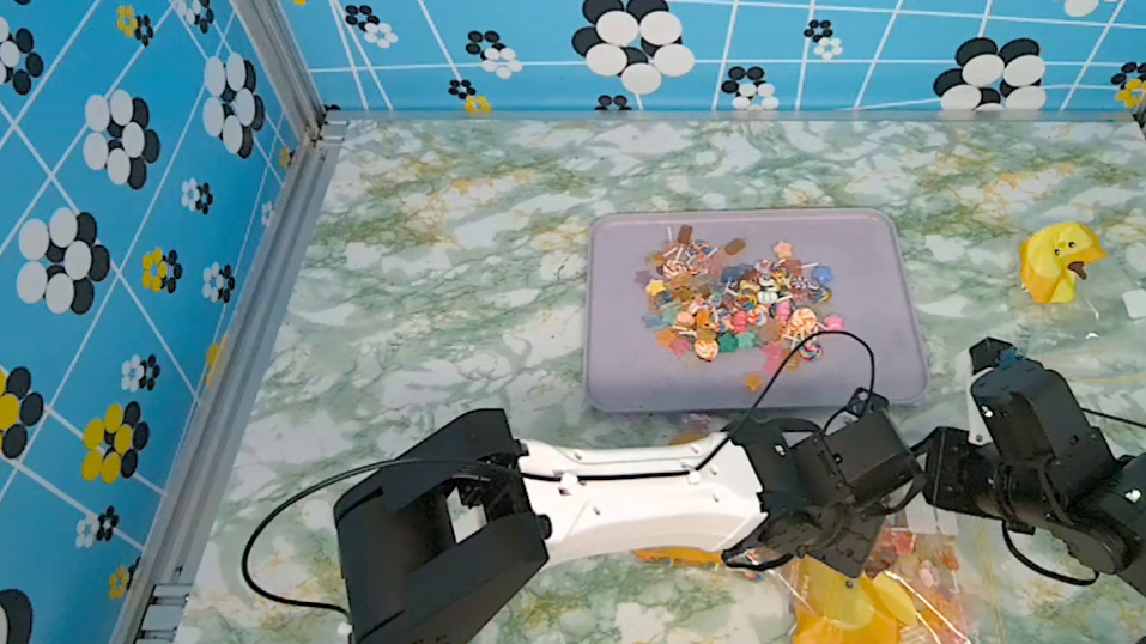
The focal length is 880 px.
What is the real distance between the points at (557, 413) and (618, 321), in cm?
12.7
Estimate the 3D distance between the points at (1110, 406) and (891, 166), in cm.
39.3
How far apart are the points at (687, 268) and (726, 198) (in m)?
0.13
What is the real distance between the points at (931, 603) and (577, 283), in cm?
50.8
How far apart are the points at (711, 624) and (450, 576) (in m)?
0.45
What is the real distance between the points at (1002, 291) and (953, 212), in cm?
12.3
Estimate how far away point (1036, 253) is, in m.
1.03
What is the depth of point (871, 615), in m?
0.80
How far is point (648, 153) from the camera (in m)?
1.19
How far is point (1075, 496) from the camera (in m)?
0.61
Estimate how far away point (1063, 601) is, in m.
0.83
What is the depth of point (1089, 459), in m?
0.62
